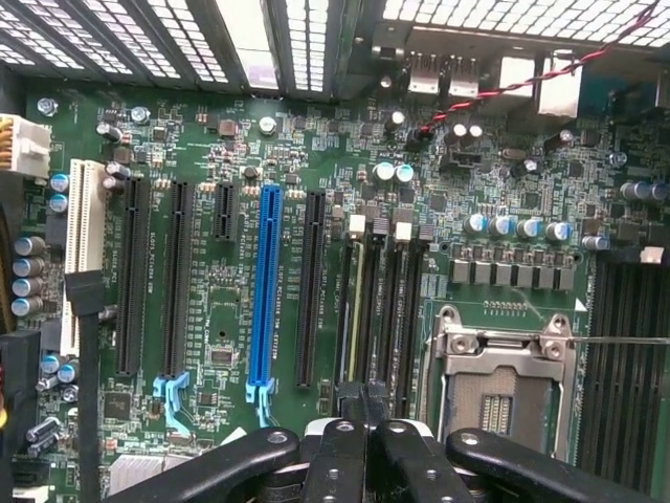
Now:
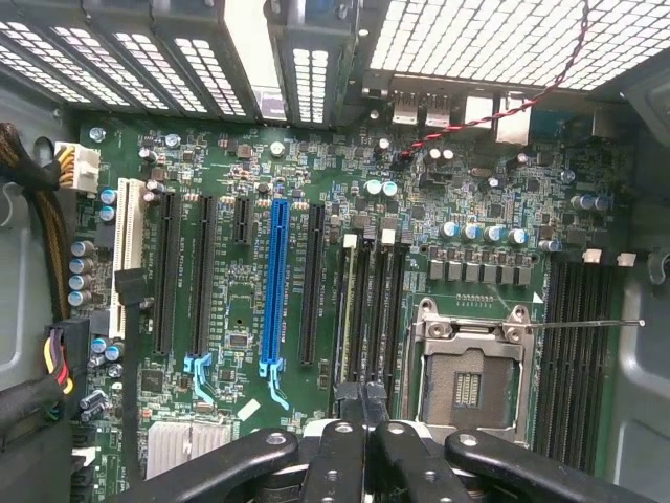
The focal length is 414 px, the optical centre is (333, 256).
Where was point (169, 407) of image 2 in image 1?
[137, 437]
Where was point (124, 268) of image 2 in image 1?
[78, 270]
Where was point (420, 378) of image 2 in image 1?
[440, 402]
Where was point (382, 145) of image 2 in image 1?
[396, 119]
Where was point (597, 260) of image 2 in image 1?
[658, 260]
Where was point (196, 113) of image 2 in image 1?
[167, 80]
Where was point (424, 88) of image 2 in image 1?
[449, 47]
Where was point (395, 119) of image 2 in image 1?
[411, 88]
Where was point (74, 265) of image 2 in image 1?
[19, 266]
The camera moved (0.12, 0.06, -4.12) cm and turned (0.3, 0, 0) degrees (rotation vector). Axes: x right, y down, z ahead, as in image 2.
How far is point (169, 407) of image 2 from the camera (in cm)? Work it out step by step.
Same point in image 1: (137, 437)
Lens distortion: small
With the camera's turn undone = (137, 437) rotated by (-0.3, 0, 0) degrees = (137, 440)
Shift in y = 440 − 407 = 33 px
Pixels from centre = 440 − 256 = 184 px
Depth = (focal length × move down − pixels from centre × move ahead) / shift = (414 × 0.06 − 184 × (-4.12)) / 33 = (24.84 − (-758.08)) / 33 = 782.92 / 33 = 23.7 cm
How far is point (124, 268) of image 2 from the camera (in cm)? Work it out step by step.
Same point in image 1: (78, 270)
Lens distortion: small
With the camera's turn undone = (78, 270) rotated by (-0.3, 0, 0) degrees = (78, 272)
Shift in x = 78 − 124 = -46 px
Pixels from centre = 78 − 333 = -255 px
Depth = (focal length × move right − pixels from centre × move ahead) / shift = (414 × 0.12 − (-255) × (-4.12)) / (-46) = (49.68 − 1050.6) / (-46) = -1000.92 / (-46) = 21.8 cm
